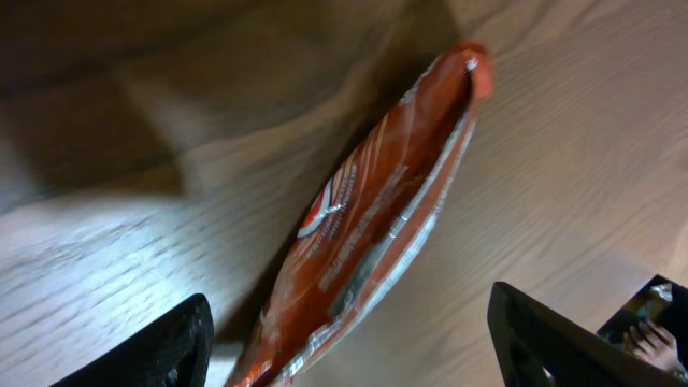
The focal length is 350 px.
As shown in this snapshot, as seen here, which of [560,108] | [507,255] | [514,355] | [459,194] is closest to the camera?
[514,355]

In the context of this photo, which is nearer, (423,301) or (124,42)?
(124,42)

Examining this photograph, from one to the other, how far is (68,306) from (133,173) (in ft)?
0.17

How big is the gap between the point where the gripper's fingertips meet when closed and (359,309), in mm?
43

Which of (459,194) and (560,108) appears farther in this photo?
(560,108)

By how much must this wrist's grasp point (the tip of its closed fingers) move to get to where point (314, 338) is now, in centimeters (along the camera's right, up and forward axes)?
(-1.0, -2.2, 4.0)

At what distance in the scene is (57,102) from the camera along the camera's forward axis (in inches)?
3.65

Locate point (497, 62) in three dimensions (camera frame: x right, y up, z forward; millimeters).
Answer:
(79, 65, 174)

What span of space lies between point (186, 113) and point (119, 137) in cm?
2.0

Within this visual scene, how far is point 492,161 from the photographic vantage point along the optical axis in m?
0.20

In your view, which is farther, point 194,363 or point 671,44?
point 671,44

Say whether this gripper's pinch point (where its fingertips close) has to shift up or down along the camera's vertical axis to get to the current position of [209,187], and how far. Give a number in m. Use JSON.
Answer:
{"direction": "up", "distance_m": 0.036}

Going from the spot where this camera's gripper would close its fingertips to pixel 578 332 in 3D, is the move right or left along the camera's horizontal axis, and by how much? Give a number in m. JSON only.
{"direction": "right", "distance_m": 0.047}

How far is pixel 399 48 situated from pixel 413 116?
0.101 ft

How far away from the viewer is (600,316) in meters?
0.47

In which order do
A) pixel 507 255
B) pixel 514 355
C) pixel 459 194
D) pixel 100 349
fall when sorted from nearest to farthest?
pixel 514 355, pixel 100 349, pixel 459 194, pixel 507 255

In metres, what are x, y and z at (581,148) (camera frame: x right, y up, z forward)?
(0.178, 0.032, 0.256)

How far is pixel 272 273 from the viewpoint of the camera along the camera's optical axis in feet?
0.50

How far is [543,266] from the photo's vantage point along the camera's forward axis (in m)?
0.30

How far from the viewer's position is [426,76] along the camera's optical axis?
13.2 cm

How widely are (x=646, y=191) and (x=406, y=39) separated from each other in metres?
0.38

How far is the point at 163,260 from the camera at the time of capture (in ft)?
0.41

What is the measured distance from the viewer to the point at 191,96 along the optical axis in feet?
0.36

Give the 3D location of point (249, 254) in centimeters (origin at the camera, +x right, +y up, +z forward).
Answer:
(-3.7, -2.5, 14.2)

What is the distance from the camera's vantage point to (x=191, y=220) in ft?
0.41

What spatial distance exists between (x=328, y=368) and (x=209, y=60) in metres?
0.17
